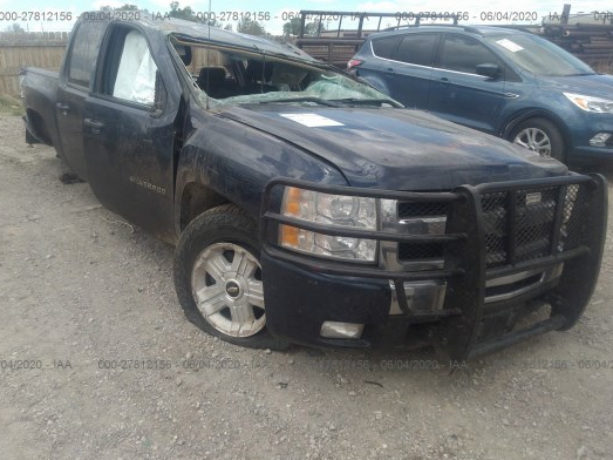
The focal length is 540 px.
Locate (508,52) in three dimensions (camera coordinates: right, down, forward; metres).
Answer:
(2.47, -2.18, 6.63)

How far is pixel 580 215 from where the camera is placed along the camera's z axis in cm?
272

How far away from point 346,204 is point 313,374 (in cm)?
98

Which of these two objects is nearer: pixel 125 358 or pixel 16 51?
pixel 125 358

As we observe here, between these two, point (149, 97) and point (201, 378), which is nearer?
point (201, 378)

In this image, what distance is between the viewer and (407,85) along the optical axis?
7.42 meters

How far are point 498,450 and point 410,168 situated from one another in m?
1.26

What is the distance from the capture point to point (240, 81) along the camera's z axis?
397cm

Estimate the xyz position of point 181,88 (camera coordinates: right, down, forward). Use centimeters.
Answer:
(-75, -85, 318)

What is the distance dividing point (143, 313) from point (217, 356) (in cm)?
70

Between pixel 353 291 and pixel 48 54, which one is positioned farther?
pixel 48 54

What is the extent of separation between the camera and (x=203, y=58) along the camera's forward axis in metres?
3.76

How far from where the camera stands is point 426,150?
2.60 meters

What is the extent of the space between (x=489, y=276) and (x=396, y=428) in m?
0.79

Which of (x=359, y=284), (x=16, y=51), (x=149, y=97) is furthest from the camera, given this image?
(x=16, y=51)

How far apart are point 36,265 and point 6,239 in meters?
0.67

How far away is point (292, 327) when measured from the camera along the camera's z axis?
2.46 metres

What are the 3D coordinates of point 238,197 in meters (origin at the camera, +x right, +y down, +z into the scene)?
(-0.34, -0.16, 2.63)

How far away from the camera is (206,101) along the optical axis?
3142 millimetres

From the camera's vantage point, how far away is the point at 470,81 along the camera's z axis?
22.1ft

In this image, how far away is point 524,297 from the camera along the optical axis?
260cm

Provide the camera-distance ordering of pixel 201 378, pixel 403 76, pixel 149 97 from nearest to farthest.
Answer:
pixel 201 378 → pixel 149 97 → pixel 403 76

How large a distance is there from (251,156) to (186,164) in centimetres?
54
